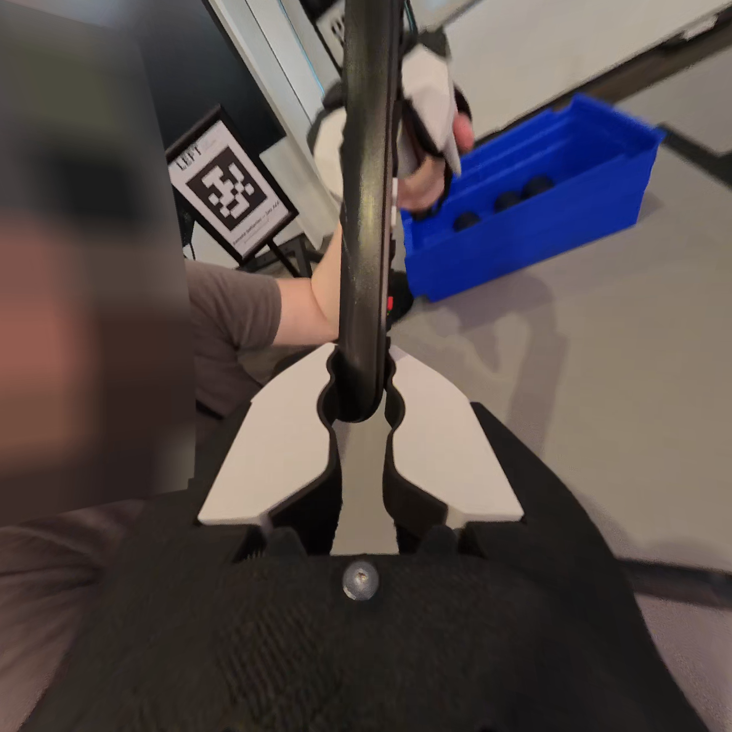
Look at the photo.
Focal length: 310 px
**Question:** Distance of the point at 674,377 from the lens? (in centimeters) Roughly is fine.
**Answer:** 27

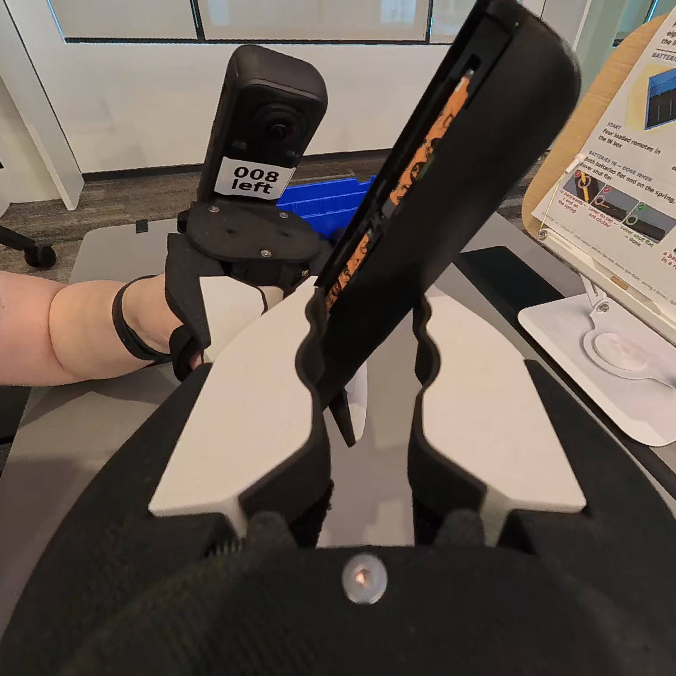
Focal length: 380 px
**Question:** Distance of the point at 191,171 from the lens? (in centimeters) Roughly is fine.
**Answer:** 273

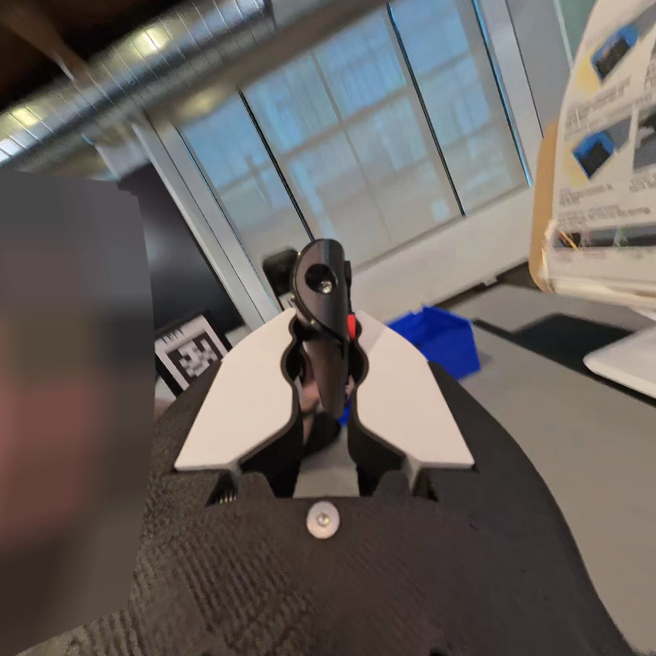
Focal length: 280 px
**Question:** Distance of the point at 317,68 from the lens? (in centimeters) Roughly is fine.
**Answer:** 260

